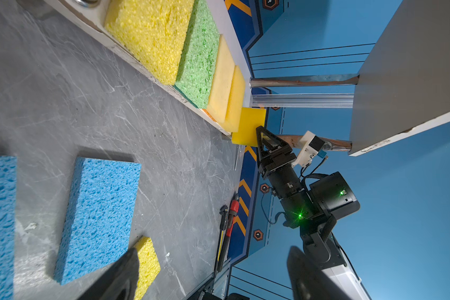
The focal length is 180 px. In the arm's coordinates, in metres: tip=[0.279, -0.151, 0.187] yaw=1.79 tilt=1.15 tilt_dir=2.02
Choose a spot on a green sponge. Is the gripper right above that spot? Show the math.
Green sponge: at (196, 70)
Spot straight below the gripper: (36, 194)
Gap right in the image ≈ 0.142 m
Gap up in the image ≈ 0.115 m
Image right, in the arm's axes = (cos(yaw), sin(yaw)) = (cos(1.79), sin(1.79)) = (-0.217, 0.976)
Image up, in the arm's axes = (-sin(yaw), cos(yaw)) = (-0.976, -0.217)
Move = gap right × image right + gap up × image up = 0.142 × (-0.217, 0.976) + 0.115 × (-0.976, -0.217) = (-0.143, 0.114) m
Goal = tip + move = (0.279, -0.151) + (-0.143, 0.114) = (0.136, -0.037) m
Length of the move = √((-0.143)² + 0.114²) = 0.183 m
Lined up (within 0.02 m)? 0.183 ≥ 0.02, so no
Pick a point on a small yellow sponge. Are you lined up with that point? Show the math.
Small yellow sponge: at (229, 125)
Spot straight below the gripper: (36, 194)
Gap right in the image ≈ 0.267 m
Gap up in the image ≈ 0.040 m
Image right, in the arm's axes = (cos(yaw), sin(yaw)) = (cos(1.79), sin(1.79)) = (-0.217, 0.976)
Image up, in the arm's axes = (-sin(yaw), cos(yaw)) = (-0.976, -0.217)
Move = gap right × image right + gap up × image up = 0.267 × (-0.217, 0.976) + 0.040 × (-0.976, -0.217) = (-0.097, 0.252) m
Goal = tip + move = (0.279, -0.151) + (-0.097, 0.252) = (0.182, 0.101) m
Length of the move = √((-0.097)² + 0.252²) = 0.270 m
Lined up (within 0.02 m)? 0.270 ≥ 0.02, so no
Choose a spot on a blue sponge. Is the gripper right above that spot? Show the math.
Blue sponge: at (95, 235)
Spot straight below the gripper: (36, 194)
Gap right in the image ≈ 0.034 m
Gap up in the image ≈ -0.059 m
Image right, in the arm's axes = (cos(yaw), sin(yaw)) = (cos(1.79), sin(1.79)) = (-0.217, 0.976)
Image up, in the arm's axes = (-sin(yaw), cos(yaw)) = (-0.976, -0.217)
Move = gap right × image right + gap up × image up = 0.034 × (-0.217, 0.976) + (-0.059) × (-0.976, -0.217) = (0.050, 0.046) m
Goal = tip + move = (0.279, -0.151) + (0.050, 0.046) = (0.329, -0.105) m
Length of the move = √(0.050² + 0.046²) = 0.068 m
Lined up (within 0.02 m)? 0.068 ≥ 0.02, so no
